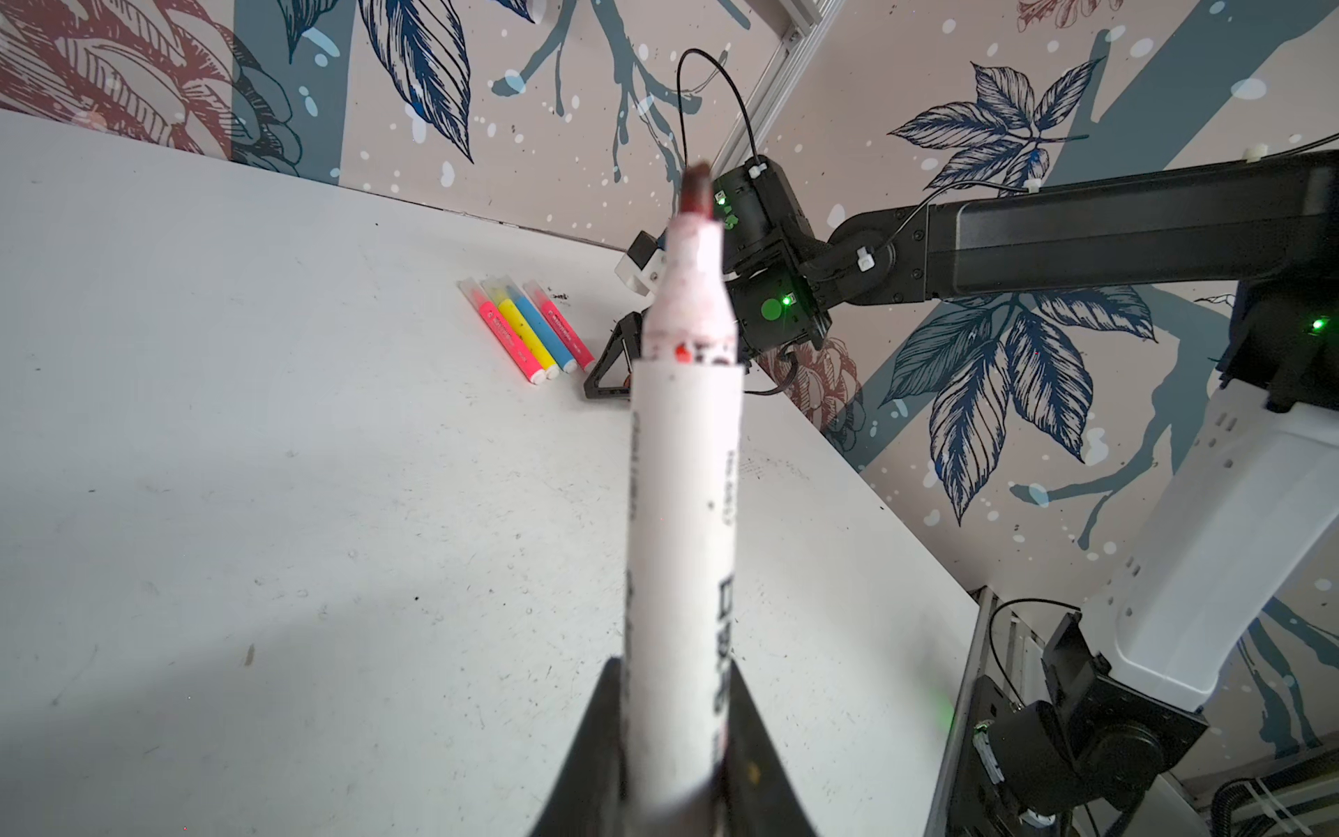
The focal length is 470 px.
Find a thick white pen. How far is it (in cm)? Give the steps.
Position in the image: (685, 373)
Edges: (629, 499), (736, 502)
Span in the image = √((736 - 629)² + (502 - 499)²) = 107 px
Actual span ≈ 1.4 cm
Distance from the camera = focal length × actual span / span in the image = 470 × 1.4 / 107 = 6.1 cm
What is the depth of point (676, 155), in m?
0.786
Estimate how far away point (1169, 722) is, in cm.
30.2
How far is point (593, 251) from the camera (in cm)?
72.6
